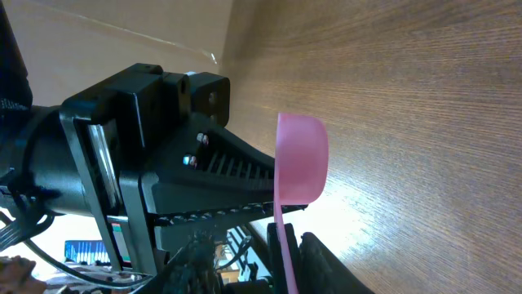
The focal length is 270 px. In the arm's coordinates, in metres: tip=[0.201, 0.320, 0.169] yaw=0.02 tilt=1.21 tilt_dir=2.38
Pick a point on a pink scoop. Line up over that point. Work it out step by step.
Pink scoop: pixel (302, 144)
Spot straight below the gripper: (498, 236)
Offset right in the image ≈ -0.001 m
Offset up in the image ≈ 0.041 m
Image right, in the arm's axes = (cos(yaw), sin(yaw)) = (cos(0.02), sin(0.02)) = (1.000, 0.020)
Image up, in the arm's axes = (-sin(yaw), cos(yaw)) = (-0.020, 1.000)
Move = offset right · image right + offset up · image up = -0.001 · (1.000, 0.020) + 0.041 · (-0.020, 1.000) = (-0.002, 0.041) m
New position = tip + move = (0.201, 0.320) + (-0.002, 0.041) = (0.199, 0.361) m
Length of the move = √((-0.002)² + 0.041²) = 0.041 m
Lined up before moving (within 0.02 m)? 0.041 ≥ 0.02, so no
